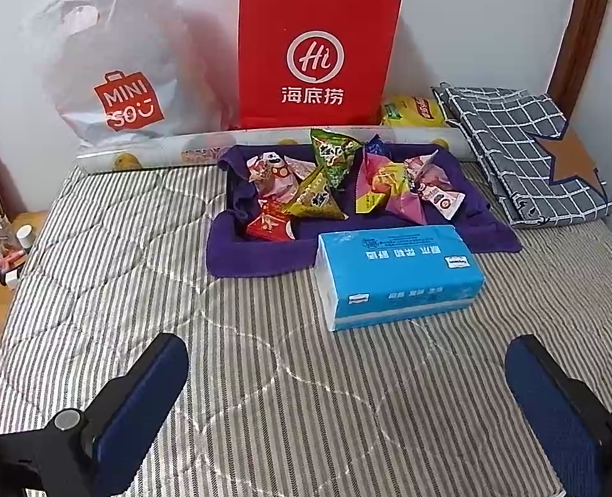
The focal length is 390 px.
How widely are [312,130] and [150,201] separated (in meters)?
0.246

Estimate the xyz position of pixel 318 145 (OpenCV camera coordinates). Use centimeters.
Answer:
(1.6, -13.8, 50.6)

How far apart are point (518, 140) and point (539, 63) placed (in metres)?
0.266

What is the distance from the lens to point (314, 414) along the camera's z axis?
0.311m

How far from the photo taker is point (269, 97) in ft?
1.846

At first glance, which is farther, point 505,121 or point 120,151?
point 505,121

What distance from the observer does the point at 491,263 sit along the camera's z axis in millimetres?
448

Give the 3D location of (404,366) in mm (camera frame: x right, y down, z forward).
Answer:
(91, 113, 344)

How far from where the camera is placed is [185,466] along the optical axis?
0.880 ft

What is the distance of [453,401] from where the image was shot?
318 millimetres

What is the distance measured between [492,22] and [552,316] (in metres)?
0.574

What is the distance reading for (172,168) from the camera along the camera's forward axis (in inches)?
22.05

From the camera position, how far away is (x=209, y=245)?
1.348 ft

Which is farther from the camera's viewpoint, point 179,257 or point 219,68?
point 219,68

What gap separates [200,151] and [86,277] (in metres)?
0.245

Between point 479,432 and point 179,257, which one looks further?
point 179,257

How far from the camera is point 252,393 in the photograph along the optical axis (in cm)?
32.2
